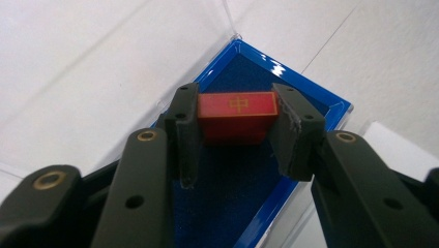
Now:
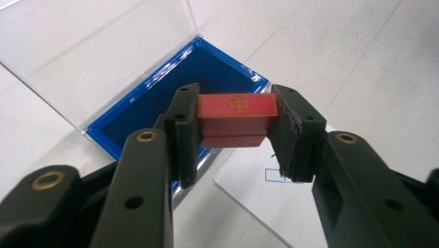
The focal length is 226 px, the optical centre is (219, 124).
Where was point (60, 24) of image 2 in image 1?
[57, 34]
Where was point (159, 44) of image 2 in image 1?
[182, 52]
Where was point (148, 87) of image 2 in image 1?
hidden
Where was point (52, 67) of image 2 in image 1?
[48, 96]
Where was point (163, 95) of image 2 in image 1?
hidden
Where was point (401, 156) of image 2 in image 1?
out of view
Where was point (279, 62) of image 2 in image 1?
[357, 66]
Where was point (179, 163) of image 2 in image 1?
on the gripper
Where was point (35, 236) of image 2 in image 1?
on the gripper
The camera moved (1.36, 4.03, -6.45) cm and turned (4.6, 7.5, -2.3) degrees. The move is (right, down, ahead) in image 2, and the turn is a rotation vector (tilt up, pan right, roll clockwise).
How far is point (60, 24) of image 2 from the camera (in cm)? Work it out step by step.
Match in image 1: (57, 34)
Lens distortion: small
With the camera's turn undone = (57, 34) rotated by (-4.6, -7.5, 2.3) degrees = (17, 38)
Parallax in x = 17 − 60 = -43 px
Pixels from centre = 17 − 219 = -202 px
Depth = (focal length × move right − pixels from centre × move ahead) ÷ parallax = (226 × 1.36 − (-202) × (-6.45)) ÷ (-43) = (307.36 − 1302.9) ÷ (-43) = -995.54 ÷ (-43) = 23.2 cm
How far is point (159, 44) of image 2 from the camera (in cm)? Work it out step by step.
Match in image 1: (182, 52)
Lens distortion: small
With the camera's turn undone = (182, 52) rotated by (-4.6, -7.5, 2.3) degrees = (155, 68)
Parallax in y = 68 − 44 = 24 px
Pixels from centre = 68 − 124 = -56 px
Depth = (focal length × move down − pixels from centre × move ahead) ÷ parallax = (226 × 4.03 − (-56) × (-6.45)) ÷ 24 = (910.78 − 361.2) ÷ 24 = 549.58 ÷ 24 = 22.9 cm
